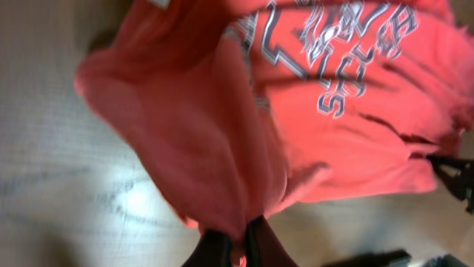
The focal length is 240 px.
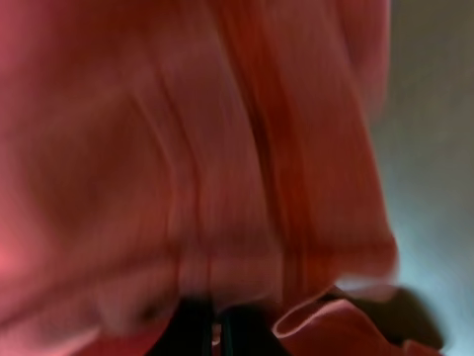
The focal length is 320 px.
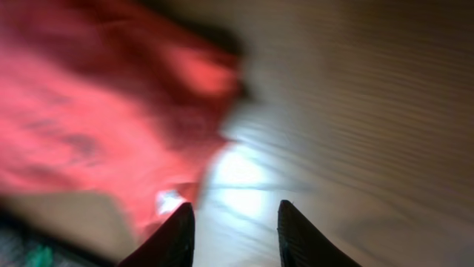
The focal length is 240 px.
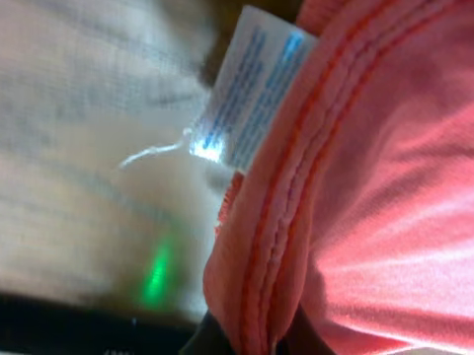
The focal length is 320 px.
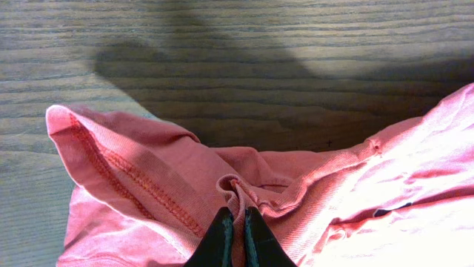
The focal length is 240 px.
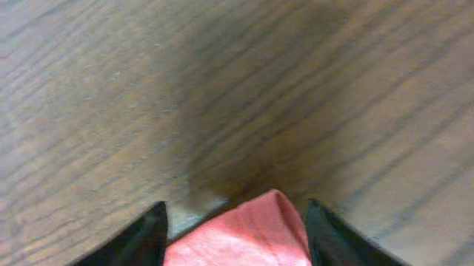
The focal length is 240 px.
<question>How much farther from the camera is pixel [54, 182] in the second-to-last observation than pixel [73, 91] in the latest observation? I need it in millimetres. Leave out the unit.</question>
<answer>73</answer>
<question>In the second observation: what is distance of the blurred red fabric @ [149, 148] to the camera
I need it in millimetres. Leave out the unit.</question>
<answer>79</answer>
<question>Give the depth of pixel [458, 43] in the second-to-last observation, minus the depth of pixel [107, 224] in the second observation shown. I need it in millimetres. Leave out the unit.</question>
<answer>149</answer>
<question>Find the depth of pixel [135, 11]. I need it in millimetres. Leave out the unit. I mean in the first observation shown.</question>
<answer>186</answer>
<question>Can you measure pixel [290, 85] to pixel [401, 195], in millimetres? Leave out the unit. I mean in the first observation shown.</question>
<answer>404</answer>
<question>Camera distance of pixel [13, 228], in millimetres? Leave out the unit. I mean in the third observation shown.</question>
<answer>354</answer>
